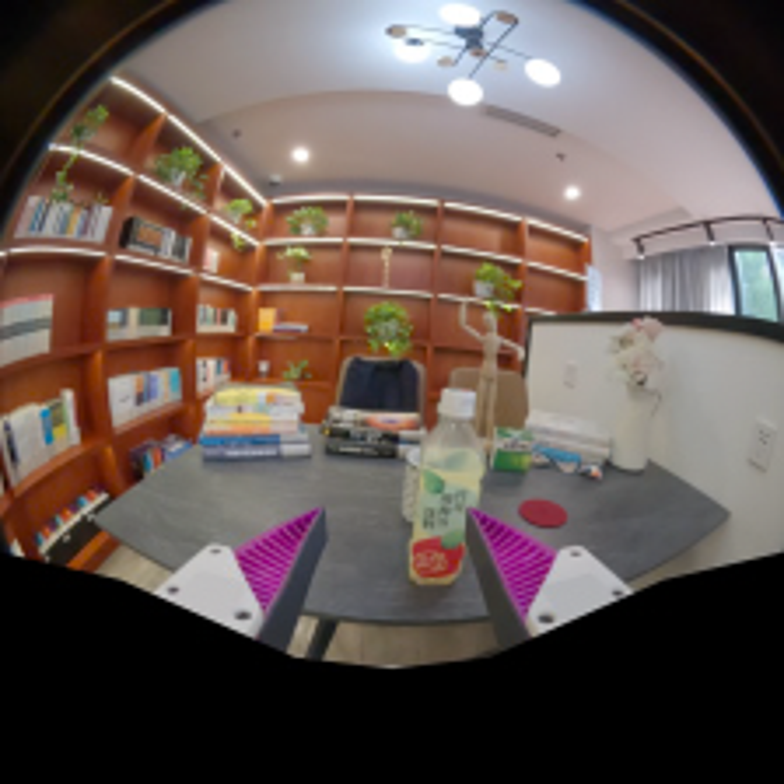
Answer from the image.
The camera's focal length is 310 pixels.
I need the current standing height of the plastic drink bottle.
approximately 21cm
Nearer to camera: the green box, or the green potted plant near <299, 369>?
the green box
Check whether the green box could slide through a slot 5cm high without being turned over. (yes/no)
no
